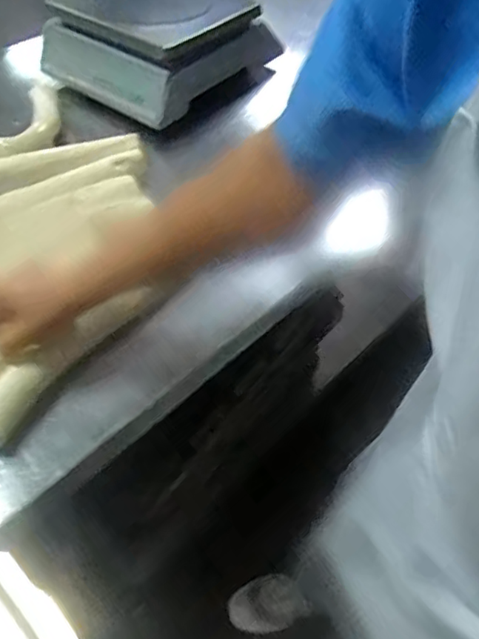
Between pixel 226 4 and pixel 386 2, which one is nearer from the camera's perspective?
pixel 386 2

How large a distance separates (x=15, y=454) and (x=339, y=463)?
0.864 metres

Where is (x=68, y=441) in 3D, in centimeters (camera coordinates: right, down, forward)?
(-16.9, 12.0, 56.0)

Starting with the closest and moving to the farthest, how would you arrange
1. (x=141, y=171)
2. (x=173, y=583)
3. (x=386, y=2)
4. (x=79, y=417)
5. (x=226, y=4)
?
(x=386, y=2), (x=79, y=417), (x=141, y=171), (x=226, y=4), (x=173, y=583)

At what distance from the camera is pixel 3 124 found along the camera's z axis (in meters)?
1.092

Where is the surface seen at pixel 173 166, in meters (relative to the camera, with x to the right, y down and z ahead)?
(-0.099, -0.229, 0.852)

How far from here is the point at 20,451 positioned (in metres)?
0.554

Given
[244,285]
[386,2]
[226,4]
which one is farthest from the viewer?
[226,4]

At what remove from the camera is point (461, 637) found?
618 mm

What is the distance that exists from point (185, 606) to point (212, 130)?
0.886 m

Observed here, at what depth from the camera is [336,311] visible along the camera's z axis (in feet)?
3.543

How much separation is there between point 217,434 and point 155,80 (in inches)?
21.28

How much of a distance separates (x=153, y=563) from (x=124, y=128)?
77.8 centimetres

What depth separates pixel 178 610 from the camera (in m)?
1.101

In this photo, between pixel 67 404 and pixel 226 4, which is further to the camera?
pixel 226 4

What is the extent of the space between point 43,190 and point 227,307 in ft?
0.972

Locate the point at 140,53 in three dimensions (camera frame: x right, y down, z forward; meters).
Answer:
(-0.155, -0.415, 0.884)

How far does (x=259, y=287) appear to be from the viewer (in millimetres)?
682

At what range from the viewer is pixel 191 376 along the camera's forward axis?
2.062 ft

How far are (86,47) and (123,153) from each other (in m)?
0.245

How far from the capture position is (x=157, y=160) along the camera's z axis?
2.707ft

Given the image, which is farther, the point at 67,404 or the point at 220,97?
the point at 220,97

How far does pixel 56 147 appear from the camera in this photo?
81.1cm
